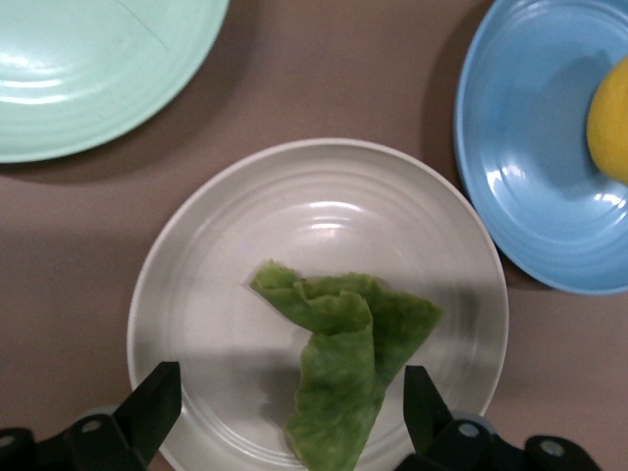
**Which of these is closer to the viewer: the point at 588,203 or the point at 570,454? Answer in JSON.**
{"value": "point at 570,454"}

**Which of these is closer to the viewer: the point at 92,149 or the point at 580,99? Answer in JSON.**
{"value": "point at 92,149"}

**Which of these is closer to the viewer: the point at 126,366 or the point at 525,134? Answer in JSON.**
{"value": "point at 126,366"}

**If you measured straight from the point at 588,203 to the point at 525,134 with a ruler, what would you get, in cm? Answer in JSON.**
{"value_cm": 6.4}

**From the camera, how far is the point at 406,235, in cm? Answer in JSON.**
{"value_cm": 21.7}

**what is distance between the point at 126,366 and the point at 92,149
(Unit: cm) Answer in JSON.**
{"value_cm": 11.0}

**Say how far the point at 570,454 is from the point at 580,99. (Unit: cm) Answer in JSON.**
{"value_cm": 22.9}

